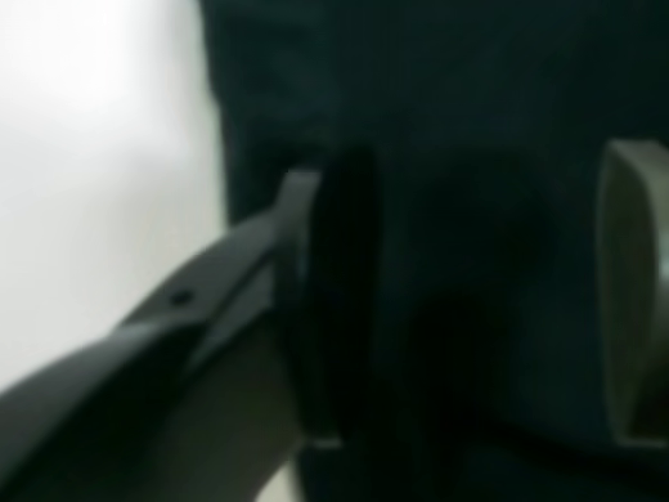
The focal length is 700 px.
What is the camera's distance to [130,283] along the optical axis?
25.5cm

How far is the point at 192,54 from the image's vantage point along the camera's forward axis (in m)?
0.236

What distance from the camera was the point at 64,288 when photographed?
0.263m

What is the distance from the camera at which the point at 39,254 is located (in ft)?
0.869

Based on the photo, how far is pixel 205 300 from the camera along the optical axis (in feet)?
0.298

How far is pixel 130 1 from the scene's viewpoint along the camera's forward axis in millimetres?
241

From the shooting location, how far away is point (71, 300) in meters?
0.263

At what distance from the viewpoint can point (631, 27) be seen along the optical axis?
16.4cm
